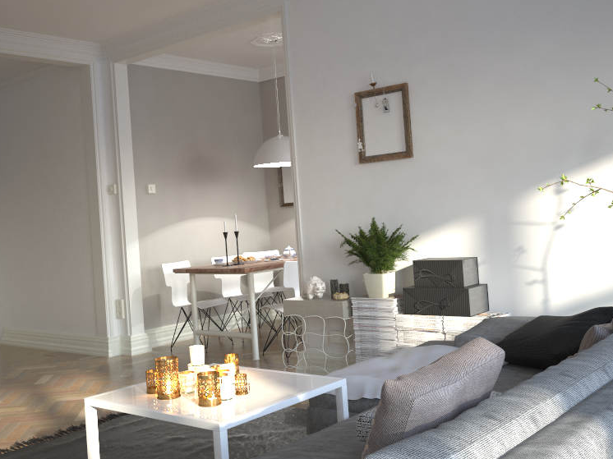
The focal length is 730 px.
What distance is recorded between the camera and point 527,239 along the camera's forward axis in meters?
4.17

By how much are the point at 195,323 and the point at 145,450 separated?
2.67m

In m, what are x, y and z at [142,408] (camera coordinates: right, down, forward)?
(-0.56, 0.61, 2.49)

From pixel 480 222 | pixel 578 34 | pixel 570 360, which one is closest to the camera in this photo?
pixel 570 360

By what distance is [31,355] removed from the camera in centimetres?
675

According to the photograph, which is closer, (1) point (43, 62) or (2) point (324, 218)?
(2) point (324, 218)

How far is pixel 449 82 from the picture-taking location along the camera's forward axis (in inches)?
173

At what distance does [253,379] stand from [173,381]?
33cm

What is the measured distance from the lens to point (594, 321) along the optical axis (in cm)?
302

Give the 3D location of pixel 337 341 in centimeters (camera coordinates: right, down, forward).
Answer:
(21, 76, 498)

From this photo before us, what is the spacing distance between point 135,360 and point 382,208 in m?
2.72

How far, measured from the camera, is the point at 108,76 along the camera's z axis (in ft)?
21.1

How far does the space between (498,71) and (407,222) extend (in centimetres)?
107

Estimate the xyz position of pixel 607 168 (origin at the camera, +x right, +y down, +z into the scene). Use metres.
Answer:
(1.56, -0.32, 3.88)

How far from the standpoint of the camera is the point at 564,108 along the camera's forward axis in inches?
157

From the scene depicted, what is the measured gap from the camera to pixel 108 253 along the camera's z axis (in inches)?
253

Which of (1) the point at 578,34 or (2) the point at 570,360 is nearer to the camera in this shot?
(2) the point at 570,360

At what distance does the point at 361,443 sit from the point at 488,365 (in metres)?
0.71

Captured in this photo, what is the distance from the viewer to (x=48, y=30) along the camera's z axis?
581cm

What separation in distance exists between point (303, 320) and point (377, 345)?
811 mm

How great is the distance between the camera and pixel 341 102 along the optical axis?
4889mm

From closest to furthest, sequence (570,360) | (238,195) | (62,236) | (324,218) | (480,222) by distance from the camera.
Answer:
(570,360), (480,222), (324,218), (62,236), (238,195)

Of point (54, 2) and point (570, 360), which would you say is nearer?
point (570, 360)
